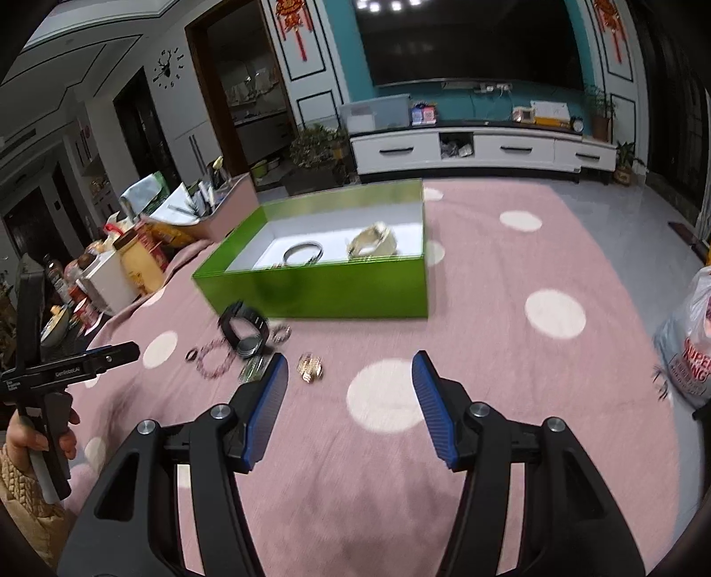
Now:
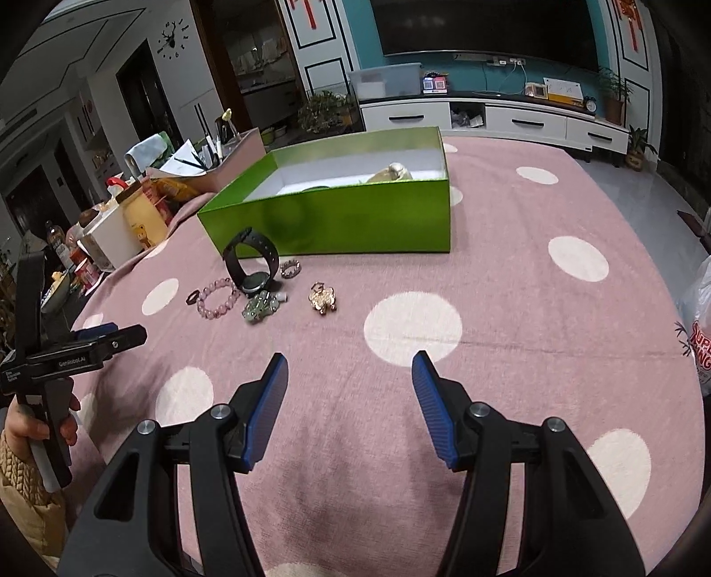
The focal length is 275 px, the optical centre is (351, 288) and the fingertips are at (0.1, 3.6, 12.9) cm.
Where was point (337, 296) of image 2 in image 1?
[324, 364]
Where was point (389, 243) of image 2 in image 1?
[371, 311]
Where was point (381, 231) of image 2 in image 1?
[363, 300]
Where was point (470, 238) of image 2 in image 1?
[449, 300]
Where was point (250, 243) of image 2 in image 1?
[242, 315]
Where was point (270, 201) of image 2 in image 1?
[260, 273]
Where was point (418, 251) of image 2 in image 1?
[399, 316]
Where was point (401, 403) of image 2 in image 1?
[378, 463]
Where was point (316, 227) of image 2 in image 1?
[303, 292]
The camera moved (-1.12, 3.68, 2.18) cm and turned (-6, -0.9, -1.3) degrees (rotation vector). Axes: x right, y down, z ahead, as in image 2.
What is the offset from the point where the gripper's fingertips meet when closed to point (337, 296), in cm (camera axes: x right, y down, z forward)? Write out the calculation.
Same point in image 1: (324, 364)
Lens distortion: small
With the camera's turn undone = (324, 364) rotated by (6, 0.9, 1.3) degrees = (328, 333)
Shift in y = 333 - 296 = 37 px
Pixels from centre = 333 - 288 = 45 px
Depth = (focal length * move down - pixels from centre * move ahead) / shift = (275 * 3.68 - 45 * 2.18) / 37 = (1012 - 98.1) / 37 = 913.9 / 37 = 24.7 cm
Right of the camera = (x - centre x) * depth / focal length = (337 - 351) * 24.7 / 275 = -1.3 cm
Down from the camera = (y - centre y) * depth / focal length = (296 - 288) * 24.7 / 275 = 0.7 cm
Offset = (right, down, depth) - fingertips = (-1.3, 0.7, 24.7) - (0.1, 3.6, 12.9) = (-1.4, -2.9, 11.8) cm
Between the fingers? no
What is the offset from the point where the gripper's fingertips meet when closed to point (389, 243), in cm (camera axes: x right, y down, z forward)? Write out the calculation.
Same point in image 1: (371, 311)
Lens distortion: small
With the camera's turn undone = (371, 311) rotated by (6, 0.9, 1.3) degrees = (375, 283)
Shift in y = 283 - 243 = 40 px
Pixels from centre = 283 - 288 = -5 px
Depth = (focal length * move down - pixels from centre * move ahead) / shift = (275 * 3.68 - (-5) * 2.18) / 40 = (1012 - (-10.9)) / 40 = 1022.9 / 40 = 25.6 cm
Right of the camera = (x - centre x) * depth / focal length = (389 - 351) * 25.6 / 275 = 3.5 cm
Down from the camera = (y - centre y) * depth / focal length = (243 - 288) * 25.6 / 275 = -4.2 cm
Offset = (right, down, depth) - fingertips = (3.5, -4.2, 25.6) - (0.1, 3.6, 12.9) = (3.4, -7.8, 12.7) cm
Between the fingers? no
